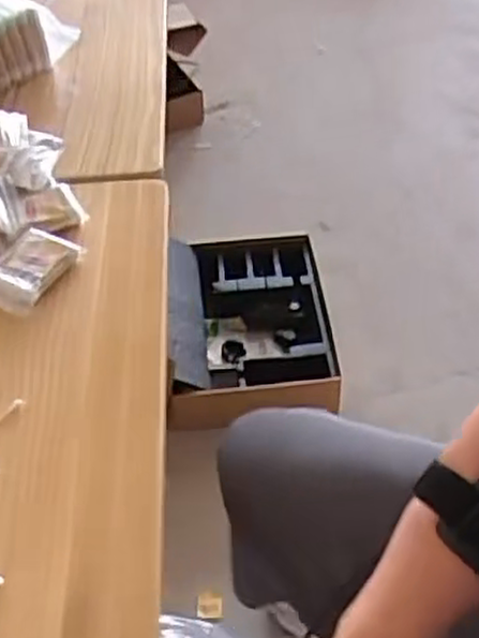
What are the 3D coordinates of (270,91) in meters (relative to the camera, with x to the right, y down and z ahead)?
(0.075, -0.541, 1.896)

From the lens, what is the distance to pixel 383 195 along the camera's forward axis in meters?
1.658

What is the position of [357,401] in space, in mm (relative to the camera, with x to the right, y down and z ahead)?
(194, 135, 1291)

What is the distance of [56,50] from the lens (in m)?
0.978

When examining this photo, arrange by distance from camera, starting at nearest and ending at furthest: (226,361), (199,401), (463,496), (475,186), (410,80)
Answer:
(463,496), (199,401), (226,361), (475,186), (410,80)

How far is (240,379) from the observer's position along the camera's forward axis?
1.231 m

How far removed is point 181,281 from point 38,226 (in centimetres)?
61.3

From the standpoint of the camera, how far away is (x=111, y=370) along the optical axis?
65.3cm

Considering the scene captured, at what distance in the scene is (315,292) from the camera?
1318 millimetres

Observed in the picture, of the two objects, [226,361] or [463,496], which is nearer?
[463,496]

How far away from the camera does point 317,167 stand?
173.3 cm

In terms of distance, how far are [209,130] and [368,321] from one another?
64.6 cm

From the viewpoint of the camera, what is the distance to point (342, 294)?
4.834 feet

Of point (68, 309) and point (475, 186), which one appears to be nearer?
point (68, 309)

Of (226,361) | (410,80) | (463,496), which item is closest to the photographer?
(463,496)

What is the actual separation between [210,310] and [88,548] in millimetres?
864

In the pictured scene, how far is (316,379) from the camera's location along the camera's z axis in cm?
119.9

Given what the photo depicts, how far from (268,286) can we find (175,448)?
32.9cm

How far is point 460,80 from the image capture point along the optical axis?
186.0 centimetres

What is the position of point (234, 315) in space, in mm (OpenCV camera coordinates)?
(-9, -5, 1359)

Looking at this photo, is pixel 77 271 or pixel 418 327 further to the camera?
pixel 418 327

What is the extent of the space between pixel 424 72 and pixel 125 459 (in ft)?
5.141

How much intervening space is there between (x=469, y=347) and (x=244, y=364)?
0.436 m
